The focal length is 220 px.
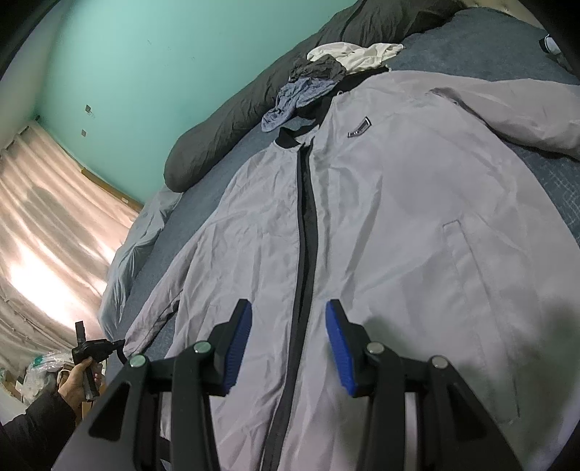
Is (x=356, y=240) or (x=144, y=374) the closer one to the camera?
(x=144, y=374)

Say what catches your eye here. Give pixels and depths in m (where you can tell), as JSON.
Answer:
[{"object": "light grey zip-front jacket", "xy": [380, 224], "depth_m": 0.190}, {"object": "teal wall", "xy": [162, 54]}, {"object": "long dark bolster", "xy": [232, 123], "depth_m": 0.850}]

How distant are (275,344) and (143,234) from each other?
4.240ft

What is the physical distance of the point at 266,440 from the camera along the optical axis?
13.1 centimetres

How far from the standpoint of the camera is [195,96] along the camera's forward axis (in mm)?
1006

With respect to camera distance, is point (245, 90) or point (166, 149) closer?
point (245, 90)

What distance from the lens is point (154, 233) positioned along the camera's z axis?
1098mm

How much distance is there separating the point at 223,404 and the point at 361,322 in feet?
0.510

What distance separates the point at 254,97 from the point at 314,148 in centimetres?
66.2

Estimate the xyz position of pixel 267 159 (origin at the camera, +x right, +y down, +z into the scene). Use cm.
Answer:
(-4.6, -19.6, 45.8)

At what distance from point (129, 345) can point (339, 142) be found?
0.682 meters

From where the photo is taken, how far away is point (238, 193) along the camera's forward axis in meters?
0.447

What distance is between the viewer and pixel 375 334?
0.453 feet

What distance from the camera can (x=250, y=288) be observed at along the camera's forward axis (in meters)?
0.267

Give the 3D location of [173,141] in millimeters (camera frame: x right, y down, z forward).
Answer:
(-789, -742, 1255)

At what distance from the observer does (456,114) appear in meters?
0.138

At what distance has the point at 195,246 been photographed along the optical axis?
0.415 metres

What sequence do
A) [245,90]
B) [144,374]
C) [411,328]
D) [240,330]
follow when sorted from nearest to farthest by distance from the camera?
[144,374]
[240,330]
[411,328]
[245,90]
